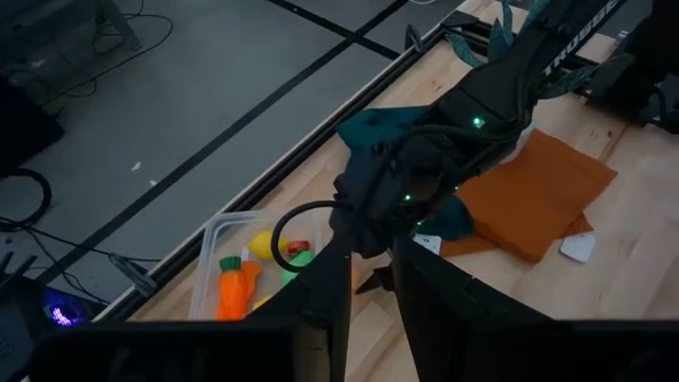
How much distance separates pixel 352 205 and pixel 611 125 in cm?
54.7

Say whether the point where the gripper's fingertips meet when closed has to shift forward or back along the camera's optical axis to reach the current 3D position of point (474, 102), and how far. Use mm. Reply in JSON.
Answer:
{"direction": "forward", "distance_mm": 207}

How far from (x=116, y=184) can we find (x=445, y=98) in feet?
6.439

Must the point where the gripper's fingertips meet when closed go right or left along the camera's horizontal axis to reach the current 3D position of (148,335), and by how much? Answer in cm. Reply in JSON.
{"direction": "left", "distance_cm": 3.0}

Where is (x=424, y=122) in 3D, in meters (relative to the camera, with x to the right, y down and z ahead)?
(0.081, -0.070, 0.337)

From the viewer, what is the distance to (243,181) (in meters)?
1.725

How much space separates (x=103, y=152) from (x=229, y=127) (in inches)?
29.06

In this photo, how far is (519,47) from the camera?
30.9 cm

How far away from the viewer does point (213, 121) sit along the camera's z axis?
199.0 cm

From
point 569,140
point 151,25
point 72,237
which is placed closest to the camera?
point 569,140

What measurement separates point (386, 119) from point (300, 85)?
157.3 centimetres

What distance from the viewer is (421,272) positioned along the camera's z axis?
79 millimetres

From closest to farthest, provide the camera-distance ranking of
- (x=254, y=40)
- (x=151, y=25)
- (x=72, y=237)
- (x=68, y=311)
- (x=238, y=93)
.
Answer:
(x=68, y=311) < (x=72, y=237) < (x=238, y=93) < (x=254, y=40) < (x=151, y=25)

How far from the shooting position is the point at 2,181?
1857 millimetres

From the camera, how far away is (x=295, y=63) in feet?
7.218

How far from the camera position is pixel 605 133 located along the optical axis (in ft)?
1.945

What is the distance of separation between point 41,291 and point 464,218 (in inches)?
39.39

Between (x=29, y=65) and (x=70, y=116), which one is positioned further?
(x=29, y=65)

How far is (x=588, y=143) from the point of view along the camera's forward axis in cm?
58.5

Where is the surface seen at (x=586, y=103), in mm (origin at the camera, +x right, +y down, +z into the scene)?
(455, -169, 632)

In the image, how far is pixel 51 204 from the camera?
5.821 ft

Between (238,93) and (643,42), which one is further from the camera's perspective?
(238,93)

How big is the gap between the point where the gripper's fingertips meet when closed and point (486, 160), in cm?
24.6

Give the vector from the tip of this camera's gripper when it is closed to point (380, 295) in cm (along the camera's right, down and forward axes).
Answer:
(4.4, 12.4, 37.7)

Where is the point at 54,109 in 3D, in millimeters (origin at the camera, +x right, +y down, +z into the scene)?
(-1846, -543, 2181)

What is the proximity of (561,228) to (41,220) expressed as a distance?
7.289 feet

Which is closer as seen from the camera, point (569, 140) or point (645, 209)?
point (645, 209)
